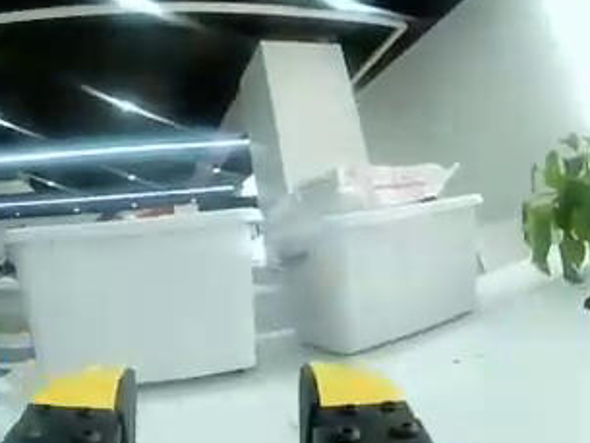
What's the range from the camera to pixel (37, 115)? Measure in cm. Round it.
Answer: Maybe 350cm.
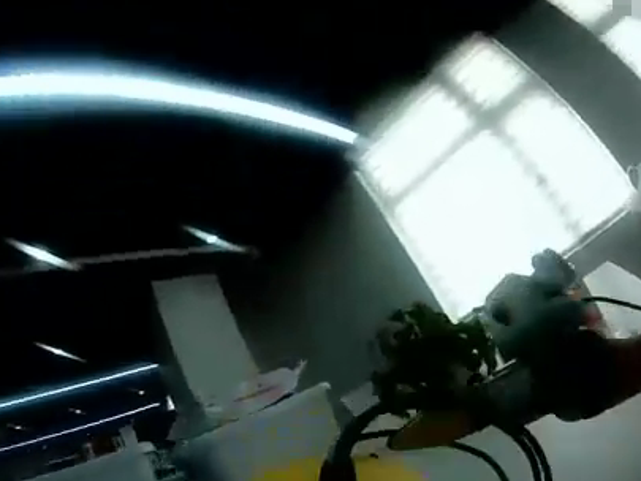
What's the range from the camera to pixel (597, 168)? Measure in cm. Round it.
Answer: Maybe 164cm.
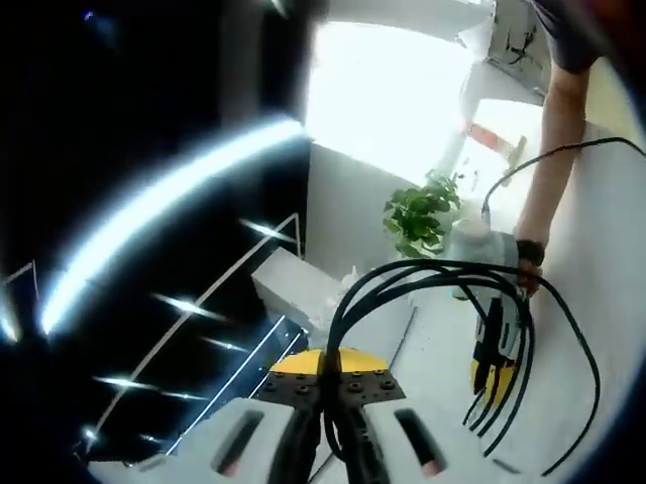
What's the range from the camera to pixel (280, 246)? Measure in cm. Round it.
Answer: Maybe 376cm.
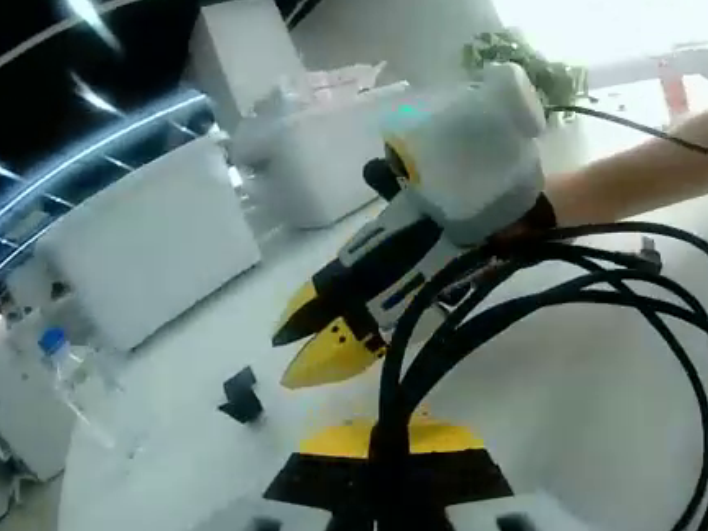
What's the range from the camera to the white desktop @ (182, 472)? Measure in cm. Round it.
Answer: Maybe 22cm.
